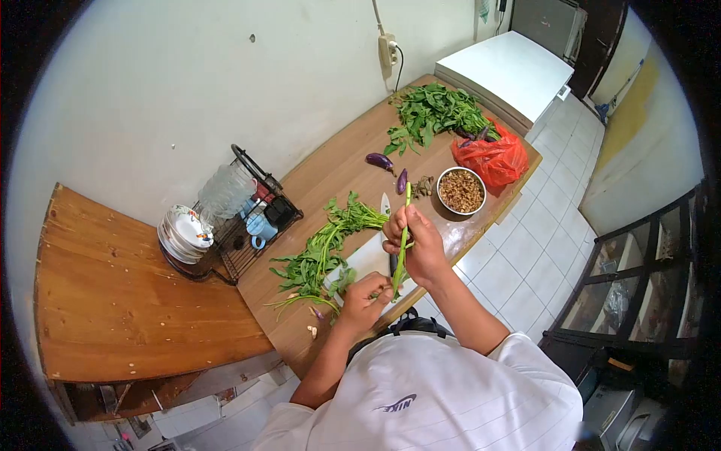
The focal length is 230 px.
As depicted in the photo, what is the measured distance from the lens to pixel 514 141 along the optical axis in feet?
2.15

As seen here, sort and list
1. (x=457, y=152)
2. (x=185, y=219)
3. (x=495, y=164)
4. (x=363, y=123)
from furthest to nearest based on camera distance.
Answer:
(x=363, y=123)
(x=457, y=152)
(x=495, y=164)
(x=185, y=219)

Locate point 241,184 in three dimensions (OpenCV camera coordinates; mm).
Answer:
(-384, -173, 677)

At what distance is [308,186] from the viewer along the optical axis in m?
0.92

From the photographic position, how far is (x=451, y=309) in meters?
0.36

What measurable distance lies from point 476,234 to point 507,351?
0.53 metres

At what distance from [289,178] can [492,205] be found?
2.734 feet

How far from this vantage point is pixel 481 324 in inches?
13.78

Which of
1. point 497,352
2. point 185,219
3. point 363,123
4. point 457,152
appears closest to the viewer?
point 497,352

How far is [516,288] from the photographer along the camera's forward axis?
1.29 metres

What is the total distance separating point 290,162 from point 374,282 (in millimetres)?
727

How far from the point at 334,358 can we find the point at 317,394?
0.10 m

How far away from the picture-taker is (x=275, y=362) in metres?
1.24

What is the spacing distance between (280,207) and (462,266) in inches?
46.94

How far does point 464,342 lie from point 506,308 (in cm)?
124.5

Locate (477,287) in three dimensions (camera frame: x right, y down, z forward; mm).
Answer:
(797, 339, 1365)

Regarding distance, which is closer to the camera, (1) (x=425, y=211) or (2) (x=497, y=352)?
(2) (x=497, y=352)

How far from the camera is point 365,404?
25.8 centimetres

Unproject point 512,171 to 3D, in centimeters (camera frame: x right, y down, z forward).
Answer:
(52.7, -22.3, 63.6)

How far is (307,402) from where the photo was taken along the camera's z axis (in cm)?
38.4

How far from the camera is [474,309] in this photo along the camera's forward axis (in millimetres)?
349

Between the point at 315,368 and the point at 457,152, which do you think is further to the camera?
the point at 457,152

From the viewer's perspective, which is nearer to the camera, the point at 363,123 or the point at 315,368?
the point at 315,368
